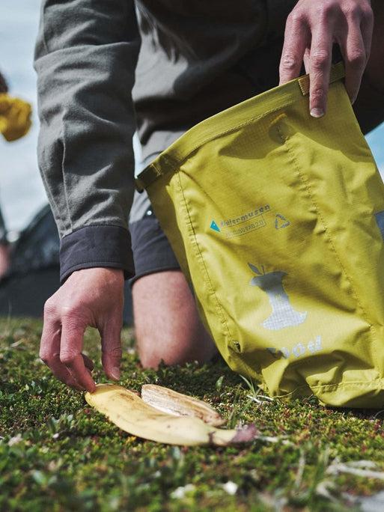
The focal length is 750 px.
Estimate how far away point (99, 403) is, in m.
0.900
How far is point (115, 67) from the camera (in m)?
1.089
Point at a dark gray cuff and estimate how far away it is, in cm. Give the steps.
Pixel: (96, 250)
Endpoints: (60, 254), (130, 246)
Size in the image = sqrt((130 - 60)**2 + (254 - 246)**2) = 70 px
Physical size ~ 9.3 cm
Depth = focal length * physical size / size in the image = 750 * 9.3 / 70 = 99.6 cm
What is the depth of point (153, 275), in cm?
136.8
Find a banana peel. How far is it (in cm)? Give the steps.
Pixel: (160, 420)
Endpoints: (85, 399), (253, 438)
Size in the image = sqrt((253 - 85)**2 + (438 - 399)**2) = 172 px
Physical size ~ 19.0 cm
Depth = focal length * physical size / size in the image = 750 * 19.0 / 172 = 82.8 cm
